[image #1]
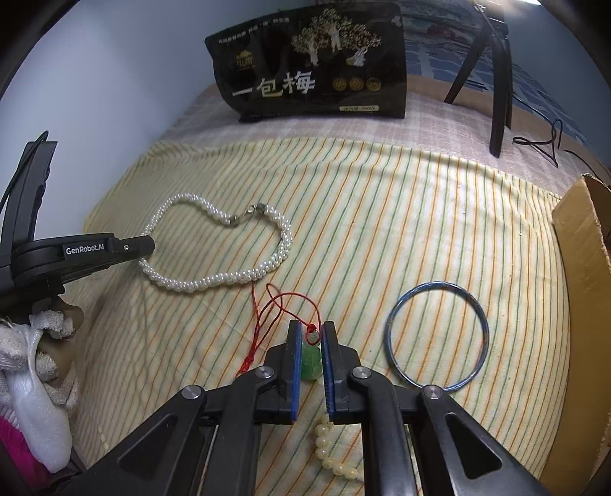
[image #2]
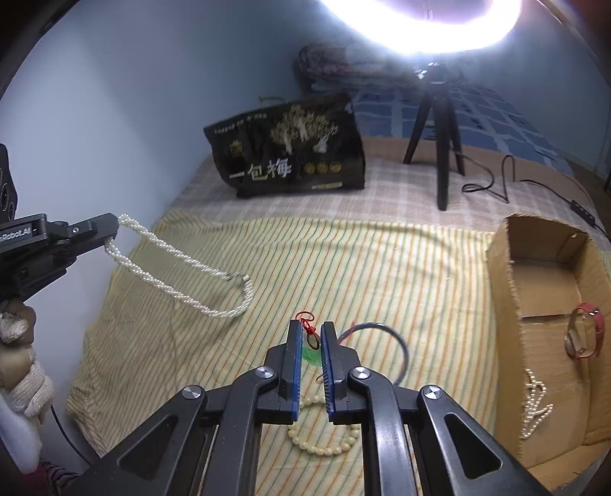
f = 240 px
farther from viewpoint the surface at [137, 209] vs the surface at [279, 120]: surface at [137, 209]
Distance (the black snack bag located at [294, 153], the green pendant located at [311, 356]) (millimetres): 289
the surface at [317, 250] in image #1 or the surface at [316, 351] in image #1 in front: surface at [316, 351] in image #1
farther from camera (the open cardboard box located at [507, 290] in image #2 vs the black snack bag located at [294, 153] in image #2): black snack bag
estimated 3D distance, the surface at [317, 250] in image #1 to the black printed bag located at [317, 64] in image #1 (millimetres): 220
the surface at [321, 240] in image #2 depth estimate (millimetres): 288
